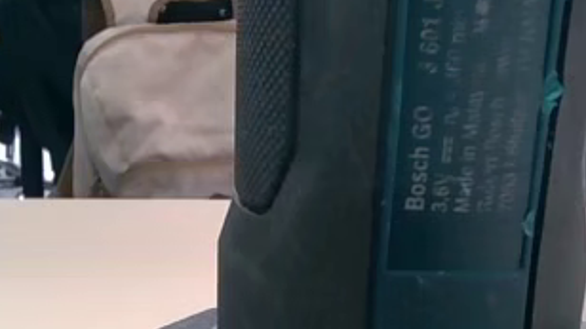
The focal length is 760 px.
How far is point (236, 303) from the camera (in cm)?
7.2
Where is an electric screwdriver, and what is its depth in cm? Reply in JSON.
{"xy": [404, 261], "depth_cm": 6.4}
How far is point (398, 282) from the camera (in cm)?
6.4
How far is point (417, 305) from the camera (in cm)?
6.5
